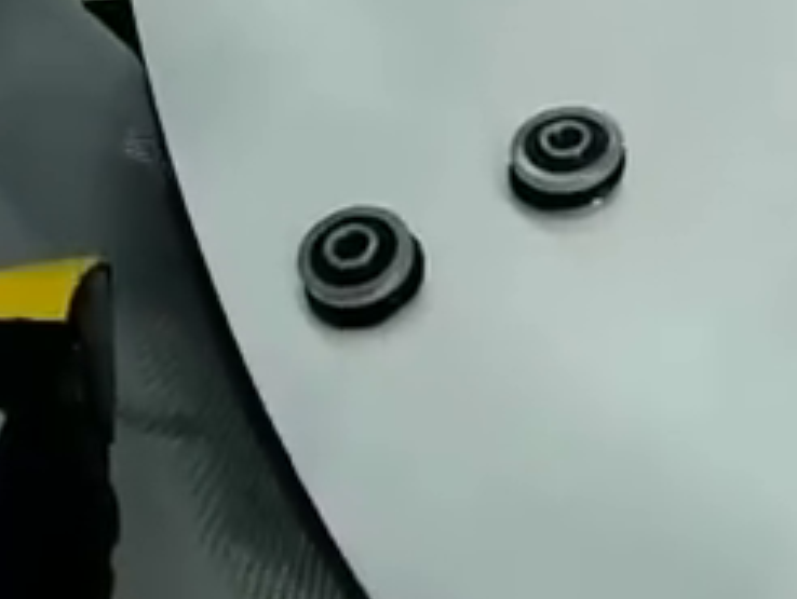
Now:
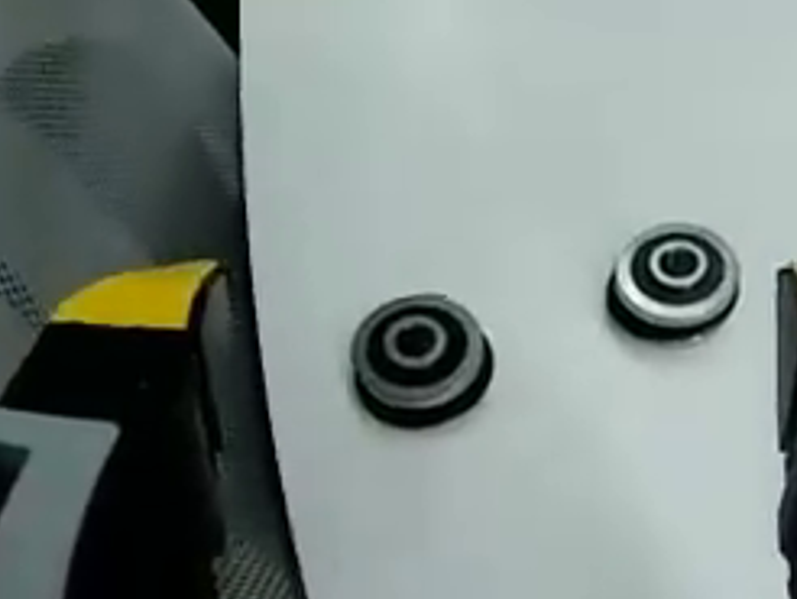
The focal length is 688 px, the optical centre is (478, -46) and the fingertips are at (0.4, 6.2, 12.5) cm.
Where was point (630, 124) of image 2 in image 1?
[505, 37]
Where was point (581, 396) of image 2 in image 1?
[504, 272]
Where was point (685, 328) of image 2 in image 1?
[582, 193]
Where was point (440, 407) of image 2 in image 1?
[383, 299]
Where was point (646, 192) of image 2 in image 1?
[528, 90]
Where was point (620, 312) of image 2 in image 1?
[522, 189]
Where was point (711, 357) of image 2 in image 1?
[611, 218]
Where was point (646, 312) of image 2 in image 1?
[544, 183]
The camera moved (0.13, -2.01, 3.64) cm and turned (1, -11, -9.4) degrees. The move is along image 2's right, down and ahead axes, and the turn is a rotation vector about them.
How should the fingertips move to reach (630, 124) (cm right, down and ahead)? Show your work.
Match in image 1: (505, 37)
Lens distortion: too large to triangulate
Depth by eye ≈ 29.9 cm
Right of the camera ≈ 6.8 cm
Down from the camera ≈ 7.7 cm
Offset = (right, down, depth) - fingertips = (6.8, 7.7, 29.9) - (0.4, 6.2, 12.5) = (6.4, 1.5, 17.4) cm
Is that point where the fingertips would close? no
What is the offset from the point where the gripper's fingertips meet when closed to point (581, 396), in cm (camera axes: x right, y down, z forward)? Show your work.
Match in image 1: (504, 272)
Lens distortion: too large to triangulate
Depth by eye ≈ 18.0 cm
Right of the camera ≈ 3.2 cm
Down from the camera ≈ 13.8 cm
Offset = (right, down, depth) - fingertips = (3.2, 13.8, 18.0) - (0.4, 6.2, 12.5) = (2.8, 7.6, 5.5) cm
Is that point where the fingertips would close? no
